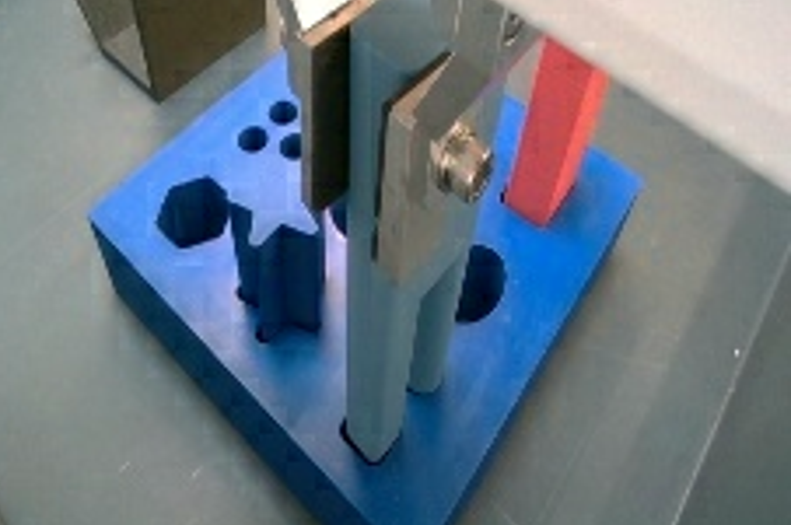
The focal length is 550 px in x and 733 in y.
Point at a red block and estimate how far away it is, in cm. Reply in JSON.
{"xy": [568, 92], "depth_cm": 25.3}
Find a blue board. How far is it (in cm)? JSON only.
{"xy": [285, 393], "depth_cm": 25.3}
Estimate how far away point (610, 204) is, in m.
0.309
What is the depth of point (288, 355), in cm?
26.3
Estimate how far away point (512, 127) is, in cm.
34.0
